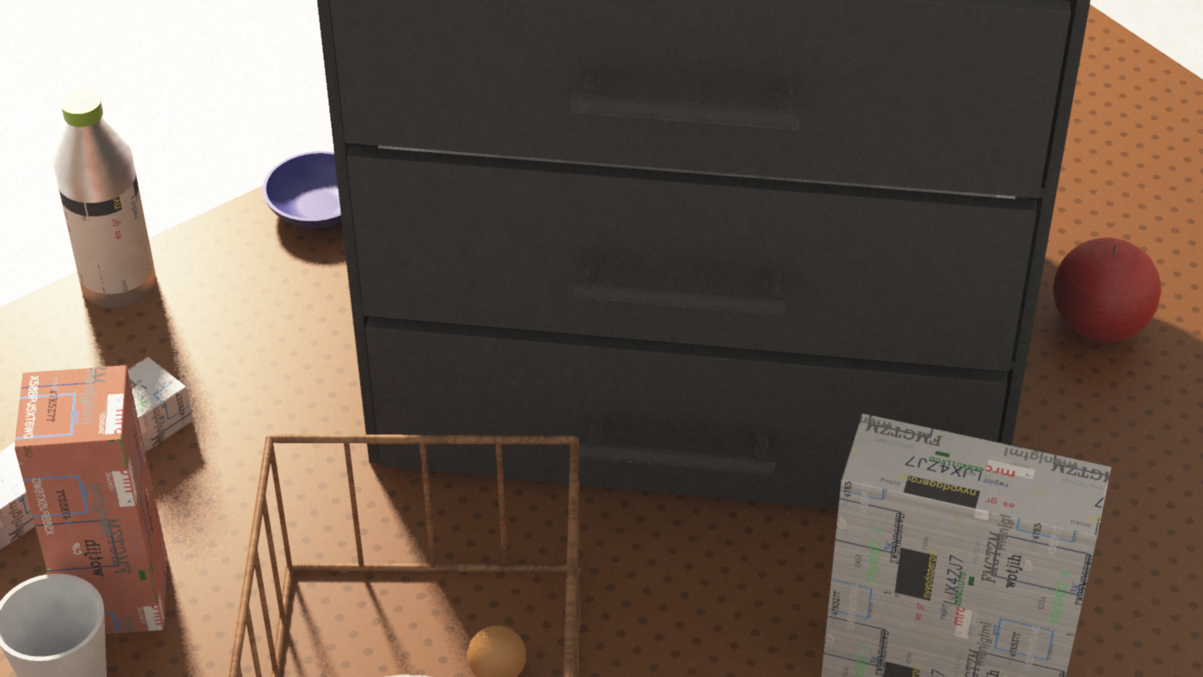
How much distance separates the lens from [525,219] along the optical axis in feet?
4.958

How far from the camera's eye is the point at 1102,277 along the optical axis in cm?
175.5

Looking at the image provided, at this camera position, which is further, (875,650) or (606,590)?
(606,590)

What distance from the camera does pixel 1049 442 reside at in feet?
5.677

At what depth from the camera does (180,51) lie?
11.405ft

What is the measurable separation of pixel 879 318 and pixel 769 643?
0.243 m

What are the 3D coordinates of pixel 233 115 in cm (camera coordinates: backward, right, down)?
(-337.0, -53.5, -32.4)

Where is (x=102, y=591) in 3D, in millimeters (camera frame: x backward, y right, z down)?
(-1574, -339, 172)

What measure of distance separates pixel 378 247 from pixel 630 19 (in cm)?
26.4

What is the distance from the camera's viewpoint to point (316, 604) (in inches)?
63.96

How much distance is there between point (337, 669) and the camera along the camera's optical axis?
5.198 feet

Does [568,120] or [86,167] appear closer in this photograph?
[568,120]

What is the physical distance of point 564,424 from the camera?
164.6 centimetres

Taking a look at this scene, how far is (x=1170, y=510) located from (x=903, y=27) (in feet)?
1.642

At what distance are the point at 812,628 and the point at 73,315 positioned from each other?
0.645 metres

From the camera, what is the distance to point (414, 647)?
1598 mm

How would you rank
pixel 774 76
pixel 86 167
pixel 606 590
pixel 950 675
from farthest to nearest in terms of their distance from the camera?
pixel 86 167 → pixel 606 590 → pixel 950 675 → pixel 774 76
